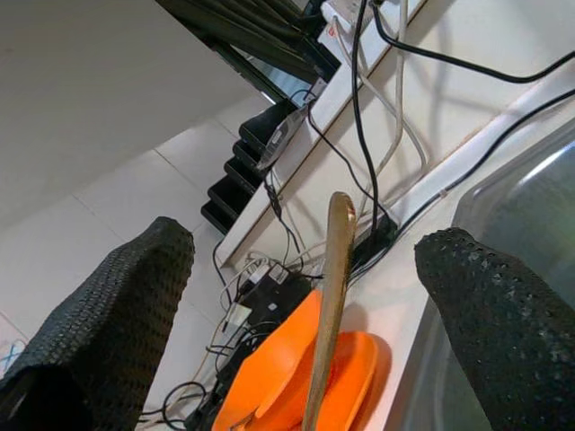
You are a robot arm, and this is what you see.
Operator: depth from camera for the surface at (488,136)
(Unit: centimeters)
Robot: 48.0 centimeters
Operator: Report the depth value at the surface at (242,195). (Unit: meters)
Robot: 0.901 meters
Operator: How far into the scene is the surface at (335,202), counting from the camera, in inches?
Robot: 4.4 inches
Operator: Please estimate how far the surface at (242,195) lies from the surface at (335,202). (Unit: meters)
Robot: 0.800 meters
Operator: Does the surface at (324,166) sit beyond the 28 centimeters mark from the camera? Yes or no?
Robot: yes
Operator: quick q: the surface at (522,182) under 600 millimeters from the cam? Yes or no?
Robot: yes
